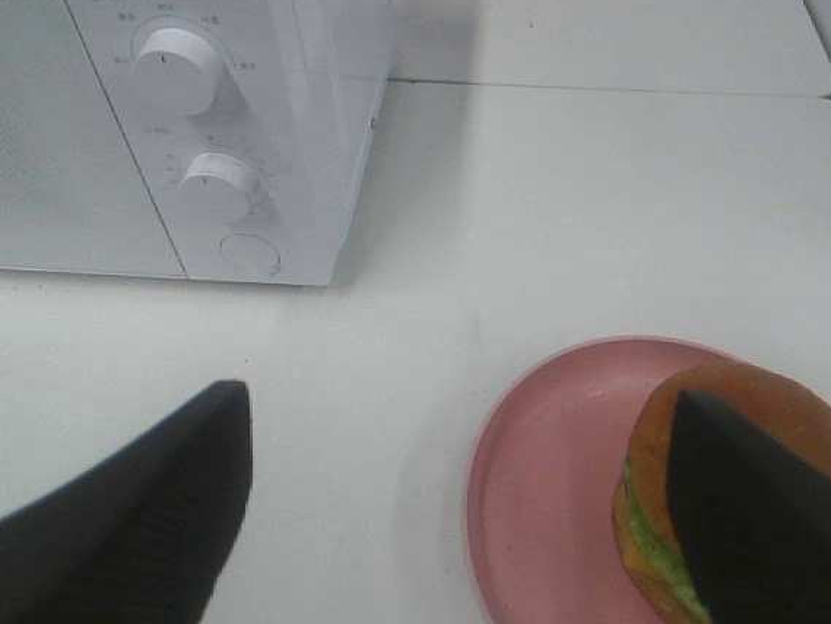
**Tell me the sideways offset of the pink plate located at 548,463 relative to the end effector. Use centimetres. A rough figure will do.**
right: 5 centimetres

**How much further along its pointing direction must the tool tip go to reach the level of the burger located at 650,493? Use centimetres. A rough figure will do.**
about 15 centimetres

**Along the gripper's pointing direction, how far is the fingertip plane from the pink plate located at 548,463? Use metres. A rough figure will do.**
about 0.22 metres

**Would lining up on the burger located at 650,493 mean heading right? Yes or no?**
yes

